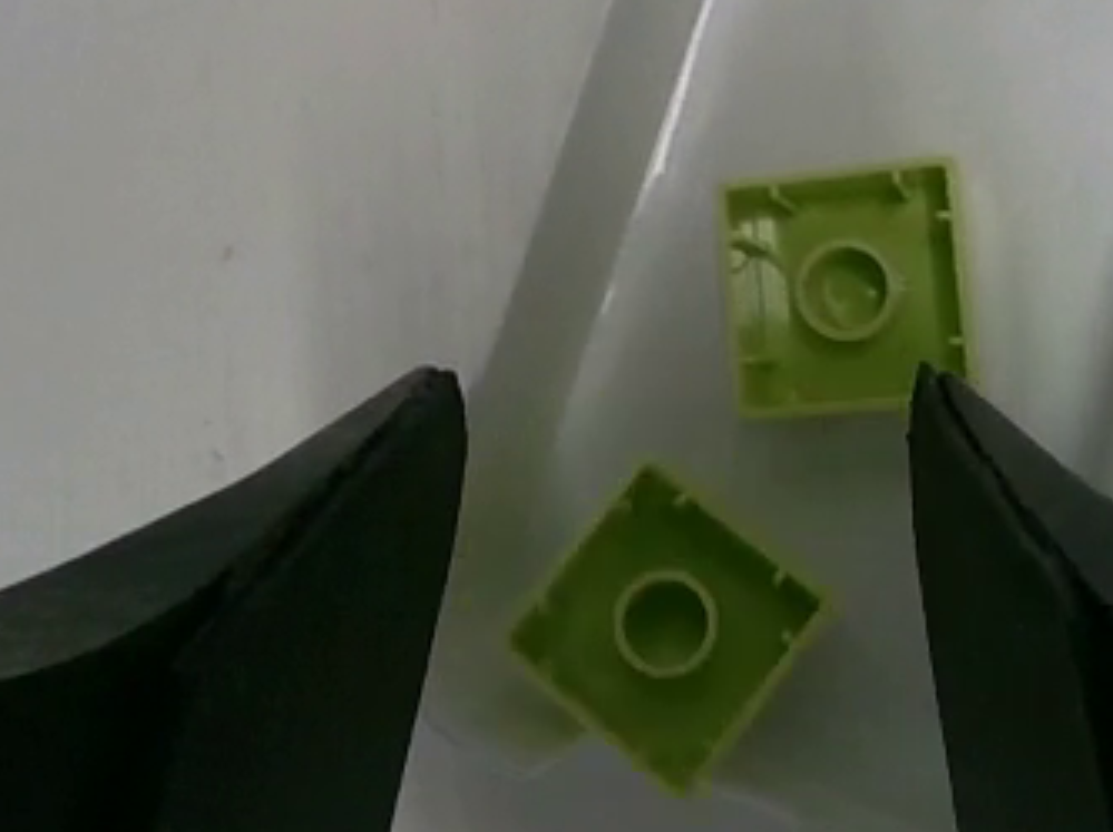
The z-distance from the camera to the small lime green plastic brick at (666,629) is 0.18 metres.
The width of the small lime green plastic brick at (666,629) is 0.03 metres.
